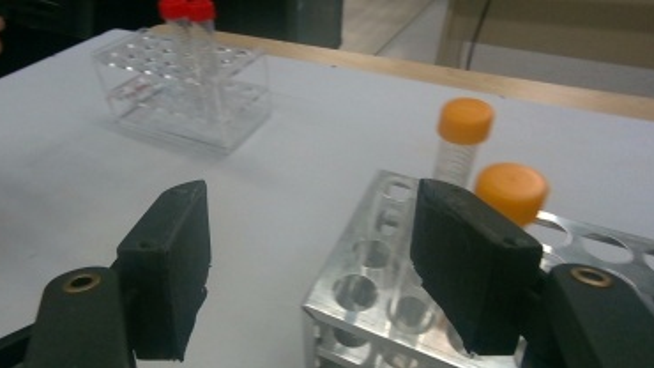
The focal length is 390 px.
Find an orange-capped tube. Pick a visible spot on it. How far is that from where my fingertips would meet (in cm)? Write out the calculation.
Where the fingertips would meet: pixel (314, 234), depth ~ 11.2 cm
Orange-capped tube: pixel (511, 186), depth ~ 11.9 cm
Forward = object depth - fingertip depth = 11.9 - 11.2 = 0.7 cm
Right of the fingertips ~ 6.2 cm
Down from the fingertips ~ -1.4 cm
Total distance = sqrt(forward**2 + right**2 + down**2) = sqrt(0.7**2 + 6.2**2 + (-1.4)**2) = 6.4 cm
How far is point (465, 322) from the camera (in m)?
0.085
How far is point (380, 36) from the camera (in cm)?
244.2
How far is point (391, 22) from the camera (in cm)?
261.3
